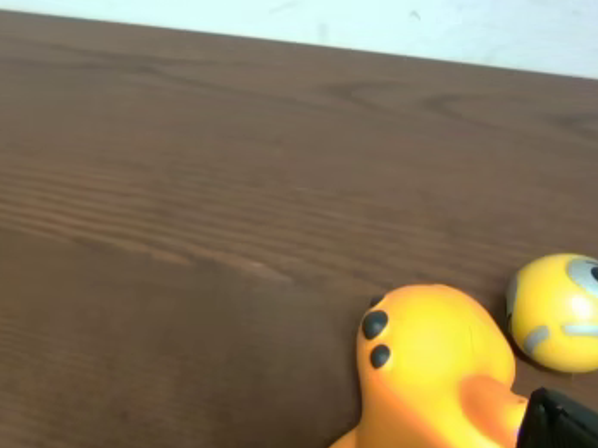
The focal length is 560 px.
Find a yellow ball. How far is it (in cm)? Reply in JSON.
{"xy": [569, 297], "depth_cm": 25.5}
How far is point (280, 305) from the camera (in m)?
0.314
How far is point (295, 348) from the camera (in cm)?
29.2
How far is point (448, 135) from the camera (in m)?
0.463
